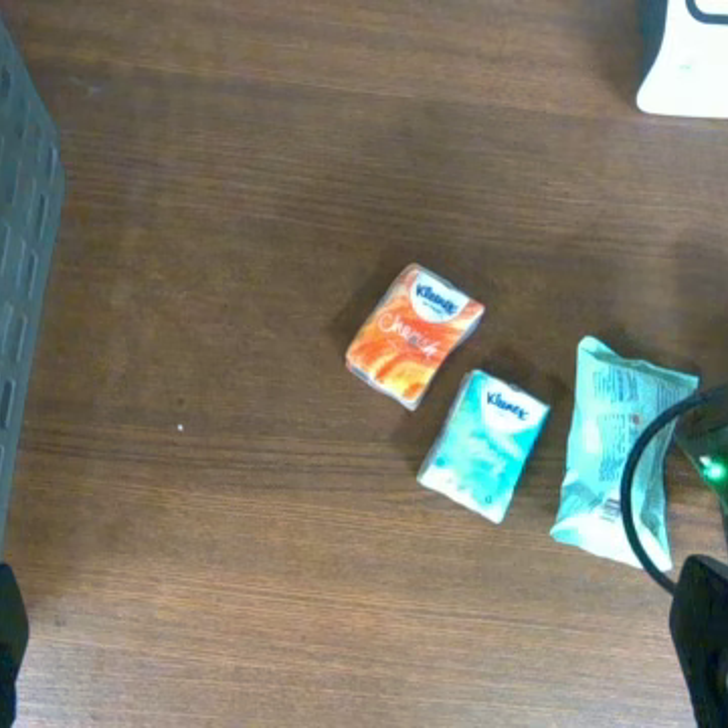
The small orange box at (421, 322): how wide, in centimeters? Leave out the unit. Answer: 5
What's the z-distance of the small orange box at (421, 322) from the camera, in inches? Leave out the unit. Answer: 16
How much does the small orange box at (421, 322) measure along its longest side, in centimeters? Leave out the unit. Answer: 8
